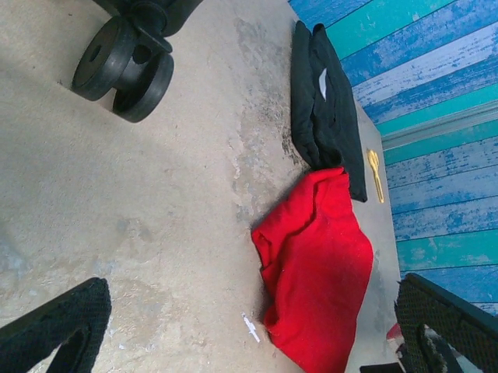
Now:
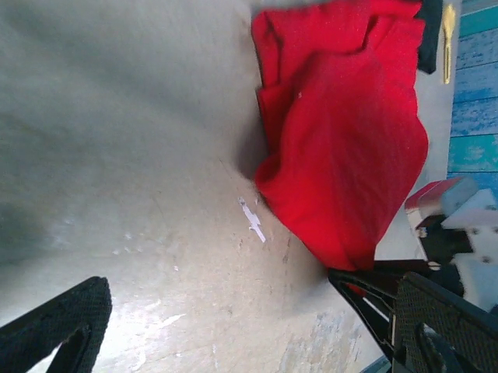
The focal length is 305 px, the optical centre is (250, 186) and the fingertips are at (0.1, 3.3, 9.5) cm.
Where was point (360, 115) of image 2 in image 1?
[321, 257]
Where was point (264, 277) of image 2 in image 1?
[261, 369]
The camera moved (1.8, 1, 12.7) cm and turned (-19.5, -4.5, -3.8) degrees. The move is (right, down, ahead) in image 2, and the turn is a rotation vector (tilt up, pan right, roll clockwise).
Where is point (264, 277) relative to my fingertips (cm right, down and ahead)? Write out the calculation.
Match in image 1: (261, 369)
Lens distortion: small, but the point shifts too little to triangulate reliably
Estimated depth ≈ 20.2 cm
Right of the camera = (x - centre x) · depth / focal length = (264 - 250) · 20.2 / 305 = 0.9 cm
Down from the camera = (y - centre y) · depth / focal length = (277 - 186) · 20.2 / 305 = 6.0 cm
Offset = (right, down, depth) - fingertips = (0.9, 6.0, 20.2) - (0.1, 3.3, 9.5) = (0.8, 2.7, 10.7) cm
Between the fingers? no
